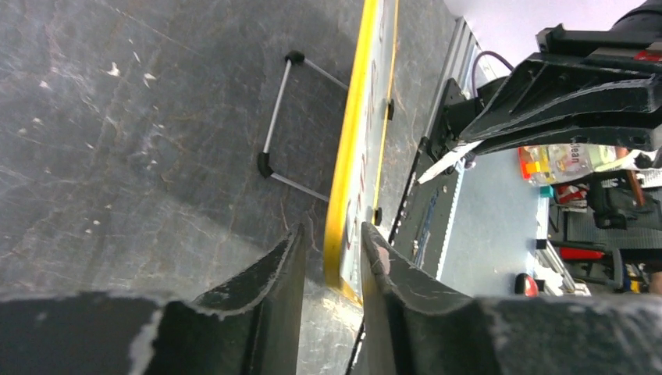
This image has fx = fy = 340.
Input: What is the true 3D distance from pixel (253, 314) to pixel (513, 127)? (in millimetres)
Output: 254 millimetres.
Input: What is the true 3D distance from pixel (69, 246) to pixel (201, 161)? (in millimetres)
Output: 113 millimetres.
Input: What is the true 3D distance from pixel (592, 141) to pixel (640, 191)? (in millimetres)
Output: 3634 millimetres.
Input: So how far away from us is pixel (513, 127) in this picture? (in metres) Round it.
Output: 0.26 metres.
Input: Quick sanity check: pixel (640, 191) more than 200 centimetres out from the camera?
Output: Yes.
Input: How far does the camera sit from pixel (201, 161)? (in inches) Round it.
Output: 12 inches.
